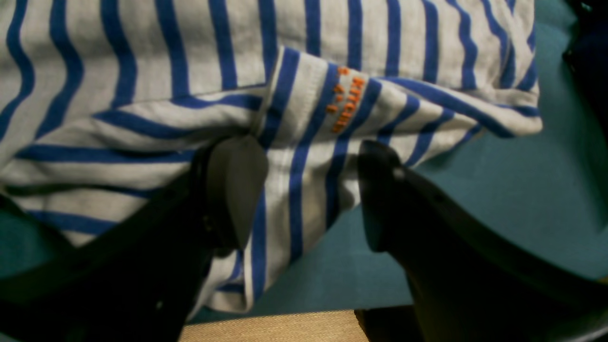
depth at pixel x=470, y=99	4.8 in
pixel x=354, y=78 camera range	4.1 in
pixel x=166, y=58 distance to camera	3.9 in
